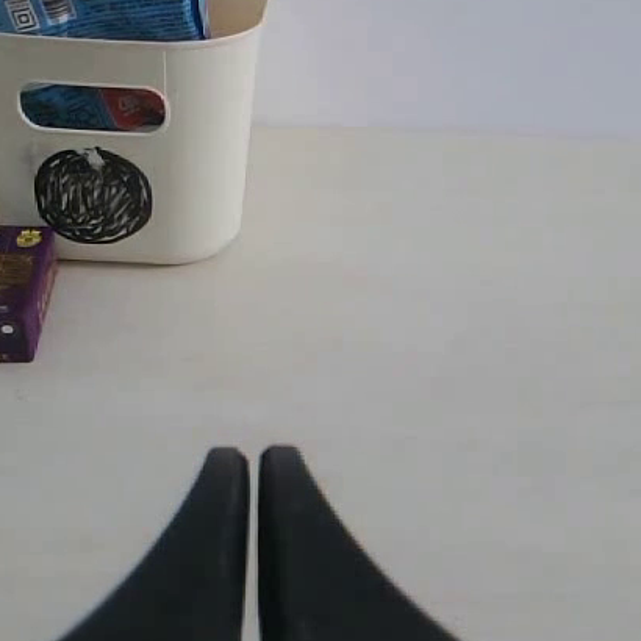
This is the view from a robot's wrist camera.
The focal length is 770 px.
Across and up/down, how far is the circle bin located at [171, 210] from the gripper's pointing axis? You'd move 5 cm to the left and 4 cm down.
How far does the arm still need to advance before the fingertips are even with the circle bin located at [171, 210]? Estimated 34 cm.
